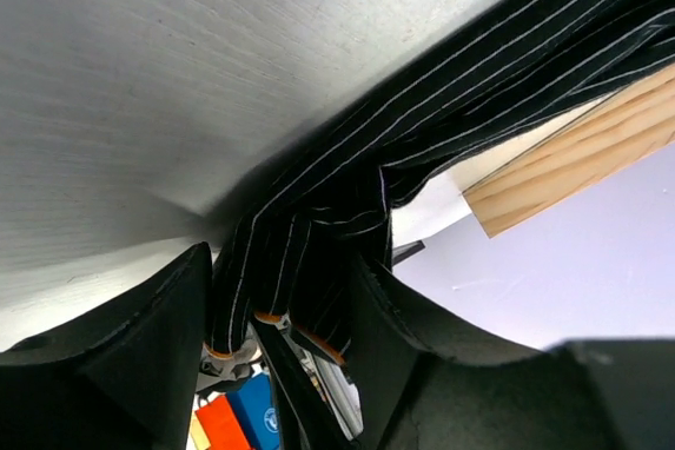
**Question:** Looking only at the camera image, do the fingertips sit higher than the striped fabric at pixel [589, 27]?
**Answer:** No.

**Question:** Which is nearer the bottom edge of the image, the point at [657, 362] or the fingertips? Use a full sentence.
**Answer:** The point at [657, 362] is closer to the bottom edge than the fingertips.

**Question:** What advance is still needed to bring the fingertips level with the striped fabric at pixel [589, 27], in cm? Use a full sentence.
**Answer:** Along the tool axis, the striped fabric sits beyond the tool tip by 2.4 centimeters.

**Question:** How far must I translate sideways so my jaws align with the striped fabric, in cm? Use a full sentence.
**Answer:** For the fingers to line up with the striped fabric, the hand should shift 7.7 centimeters right.

